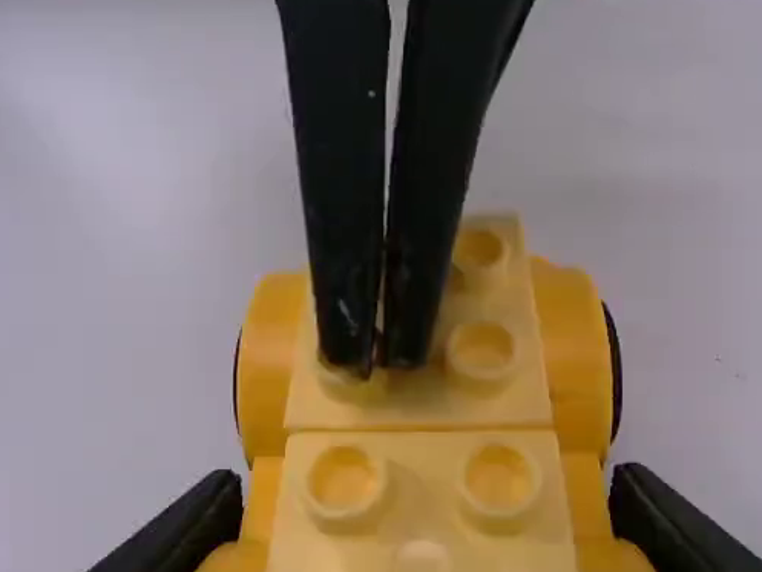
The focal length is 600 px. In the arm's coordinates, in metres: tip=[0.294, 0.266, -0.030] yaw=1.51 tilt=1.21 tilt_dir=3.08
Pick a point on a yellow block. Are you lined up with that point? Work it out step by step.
Yellow block: pixel (434, 535)
Spot straight below the gripper: (432, 502)
Error right in the picture: about 0.001 m
Error up in the picture: about -0.016 m
Picture right, in the arm's axes = (cos(yaw), sin(yaw)) = (cos(1.51), sin(1.51)) = (0.061, 0.998)
Picture up, in the arm's axes = (-sin(yaw), cos(yaw)) = (-0.998, 0.061)
Move = error right * picture right + error up * picture up = 0.001 * (0.061, 0.998) + (-0.016) * (-0.998, 0.061) = (0.016, 0.000) m
Target = tip + move = (0.294, 0.266) + (0.016, 0.000) = (0.310, 0.266) m
Distance to move = sqrt(0.016^2 + 0.000^2) = 0.016 m
Lined up (within 0.02 m)? 0.016 < 0.02, so yes
